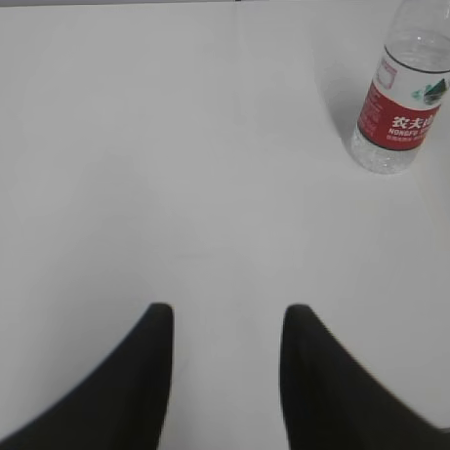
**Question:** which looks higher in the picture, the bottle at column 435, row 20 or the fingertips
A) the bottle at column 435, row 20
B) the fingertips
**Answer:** A

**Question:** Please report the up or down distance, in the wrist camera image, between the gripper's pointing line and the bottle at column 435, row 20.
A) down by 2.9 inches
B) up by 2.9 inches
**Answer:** B

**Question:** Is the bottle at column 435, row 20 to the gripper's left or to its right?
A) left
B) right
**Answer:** B

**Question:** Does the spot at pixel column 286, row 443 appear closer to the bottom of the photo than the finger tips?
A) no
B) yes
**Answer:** B

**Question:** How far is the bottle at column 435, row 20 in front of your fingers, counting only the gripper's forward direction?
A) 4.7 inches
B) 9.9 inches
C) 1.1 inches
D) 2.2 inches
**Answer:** B

